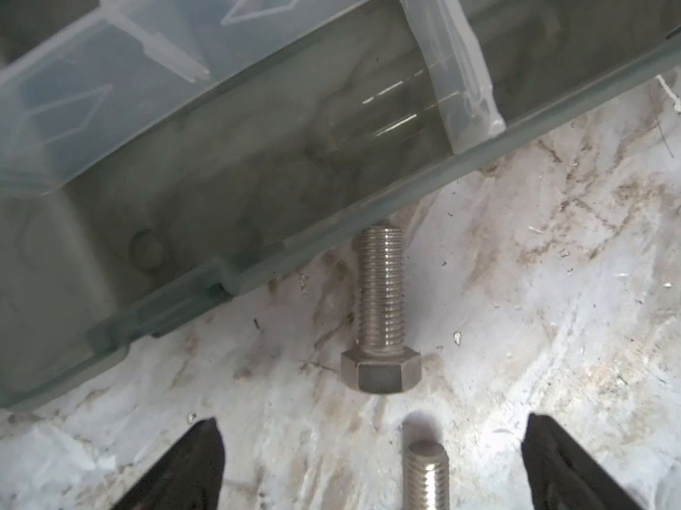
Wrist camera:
<question>hand lined up w/ the silver screw located at [425, 456] to within 0.03 m? (Y/N)</question>
<answer>N</answer>
<question>What advance is still needed to bring the fingertips level with the silver screw located at [425, 456], in metres?</question>
<answer>~0.026 m</answer>
<question>Along the line the hand is pointing, how far ahead of the fingertips does the shiny silver hex-head bolt located at [381, 367] lie, in metres?</question>
<answer>~0.030 m</answer>
<question>My fingers vs the shiny silver hex-head bolt located at [381, 367]: how far apart, left to right, in metres?</question>
<answer>right 0.003 m</answer>
